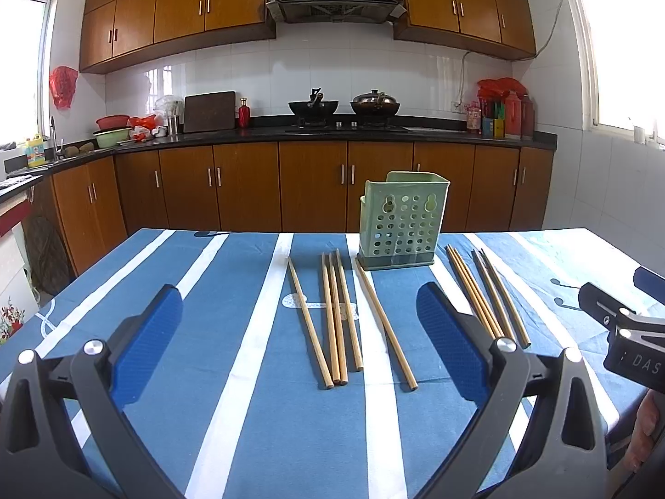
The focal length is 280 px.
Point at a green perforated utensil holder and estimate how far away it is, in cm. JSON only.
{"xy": [402, 224], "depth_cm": 40.6}
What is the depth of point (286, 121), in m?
2.005
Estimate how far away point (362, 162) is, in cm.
151.0
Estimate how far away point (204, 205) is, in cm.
164.6
